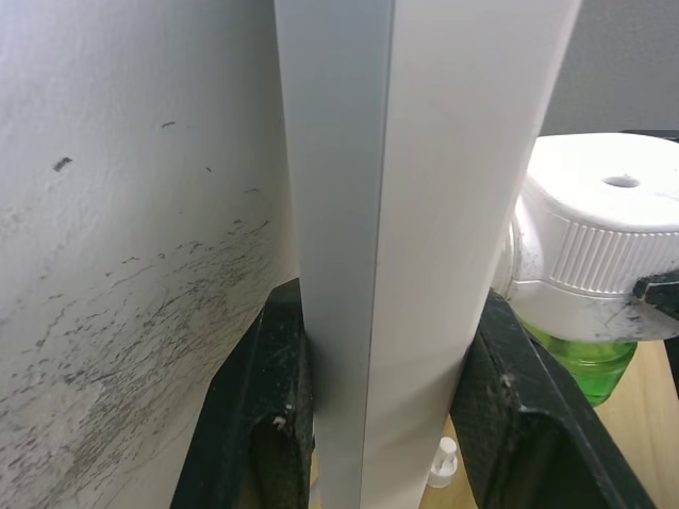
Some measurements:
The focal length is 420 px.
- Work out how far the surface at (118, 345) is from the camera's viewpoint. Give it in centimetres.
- Maybe 8.1 centimetres.
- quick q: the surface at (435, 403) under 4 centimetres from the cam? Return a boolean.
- False
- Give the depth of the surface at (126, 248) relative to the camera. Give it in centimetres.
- Maybe 7.1 centimetres.
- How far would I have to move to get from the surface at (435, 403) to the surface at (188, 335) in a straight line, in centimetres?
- It comes to 5.7 centimetres.
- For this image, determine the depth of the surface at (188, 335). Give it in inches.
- It's roughly 3.8 inches from the lens.
